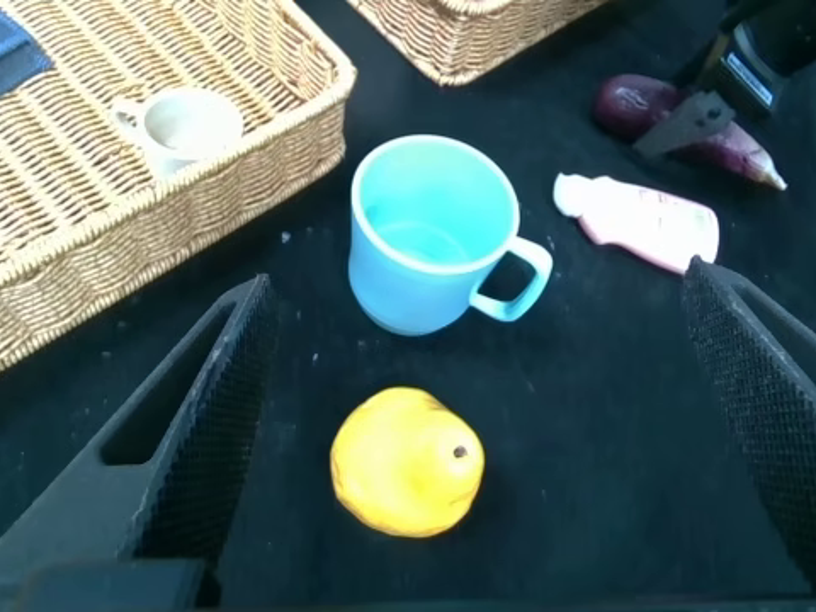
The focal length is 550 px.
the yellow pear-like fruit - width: 70 millimetres
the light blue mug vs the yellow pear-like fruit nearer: the yellow pear-like fruit
